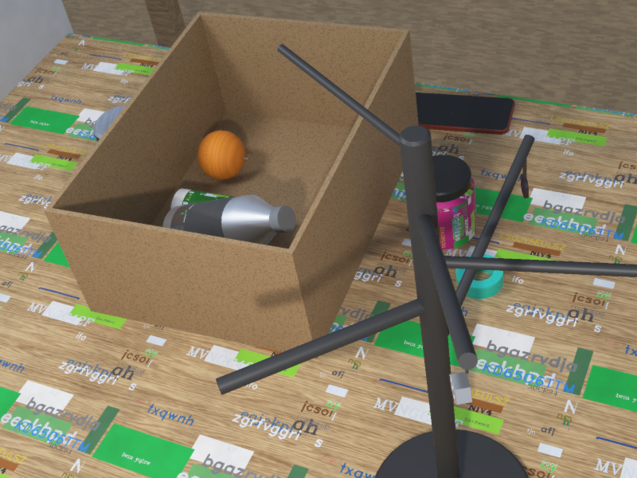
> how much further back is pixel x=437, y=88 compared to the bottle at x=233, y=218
About 31cm.
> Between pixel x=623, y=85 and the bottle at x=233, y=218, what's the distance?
About 204cm.
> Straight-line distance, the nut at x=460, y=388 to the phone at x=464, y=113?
About 90cm.
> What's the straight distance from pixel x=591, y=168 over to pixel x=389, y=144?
About 26cm.
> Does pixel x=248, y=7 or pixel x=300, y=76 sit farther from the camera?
Pixel x=248, y=7.
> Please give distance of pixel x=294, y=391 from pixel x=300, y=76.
About 47cm.
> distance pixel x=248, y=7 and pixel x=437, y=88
About 216cm.
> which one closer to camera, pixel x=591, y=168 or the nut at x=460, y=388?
The nut at x=460, y=388.
